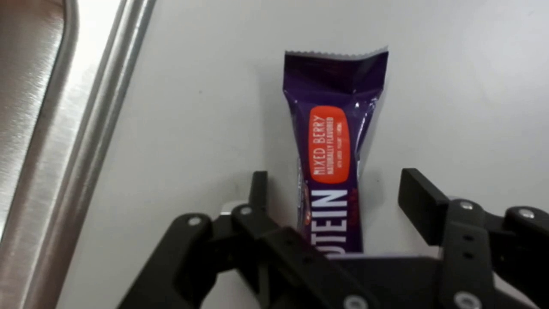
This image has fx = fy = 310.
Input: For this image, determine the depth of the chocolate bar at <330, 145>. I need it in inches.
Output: It's roughly 5.8 inches from the lens.
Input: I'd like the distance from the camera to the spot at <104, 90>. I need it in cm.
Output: I'd estimate 15.5 centimetres.
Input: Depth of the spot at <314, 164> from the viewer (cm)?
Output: 14.9 centimetres, roughly.
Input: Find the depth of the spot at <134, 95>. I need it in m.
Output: Maybe 0.158 metres.
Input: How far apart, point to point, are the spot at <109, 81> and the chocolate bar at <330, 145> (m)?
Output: About 0.112 metres.
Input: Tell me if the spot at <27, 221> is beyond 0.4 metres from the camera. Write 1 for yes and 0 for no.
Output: 0
